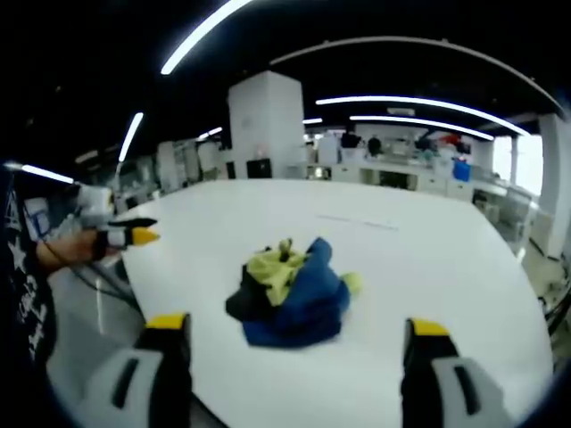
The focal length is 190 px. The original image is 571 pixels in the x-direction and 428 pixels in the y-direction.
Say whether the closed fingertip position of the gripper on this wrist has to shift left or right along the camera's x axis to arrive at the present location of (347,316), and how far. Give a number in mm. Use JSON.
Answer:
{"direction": "right", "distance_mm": 68}

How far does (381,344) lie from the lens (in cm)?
19.1

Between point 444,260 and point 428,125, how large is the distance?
7313 mm

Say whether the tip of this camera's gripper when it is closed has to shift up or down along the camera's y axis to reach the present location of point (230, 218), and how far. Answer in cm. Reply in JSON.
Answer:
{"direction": "up", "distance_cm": 10.3}

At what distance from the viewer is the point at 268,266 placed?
10.40 inches

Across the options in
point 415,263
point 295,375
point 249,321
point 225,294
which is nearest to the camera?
point 295,375

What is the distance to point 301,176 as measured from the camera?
333.0 centimetres

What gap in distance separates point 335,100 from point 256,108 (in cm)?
265.7

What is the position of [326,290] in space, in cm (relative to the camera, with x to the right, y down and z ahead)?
(4.1, 7.6, 22.6)

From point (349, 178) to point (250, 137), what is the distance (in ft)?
5.913

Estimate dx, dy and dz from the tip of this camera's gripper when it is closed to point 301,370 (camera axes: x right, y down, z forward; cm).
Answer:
(-0.3, 10.8, 4.6)

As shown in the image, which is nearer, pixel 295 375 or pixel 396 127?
pixel 295 375

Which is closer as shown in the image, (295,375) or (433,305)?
(295,375)

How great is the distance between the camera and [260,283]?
260 millimetres

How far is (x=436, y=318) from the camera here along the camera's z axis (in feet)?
0.661

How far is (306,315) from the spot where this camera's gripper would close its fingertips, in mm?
98

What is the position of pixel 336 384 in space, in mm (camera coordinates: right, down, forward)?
(48, 170, 150)

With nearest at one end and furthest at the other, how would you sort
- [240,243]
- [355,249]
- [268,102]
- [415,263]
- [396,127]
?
[415,263] < [355,249] < [240,243] < [268,102] < [396,127]

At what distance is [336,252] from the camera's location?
41.1 centimetres

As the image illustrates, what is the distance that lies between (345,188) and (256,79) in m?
2.821

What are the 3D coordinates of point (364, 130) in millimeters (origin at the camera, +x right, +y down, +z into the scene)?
(2608, -3693, 5835)

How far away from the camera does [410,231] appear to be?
0.477 meters

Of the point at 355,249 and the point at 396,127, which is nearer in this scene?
the point at 355,249

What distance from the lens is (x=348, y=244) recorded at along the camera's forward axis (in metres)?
0.441

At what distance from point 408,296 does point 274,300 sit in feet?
0.726

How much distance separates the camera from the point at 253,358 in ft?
0.621

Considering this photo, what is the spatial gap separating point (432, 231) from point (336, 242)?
324mm
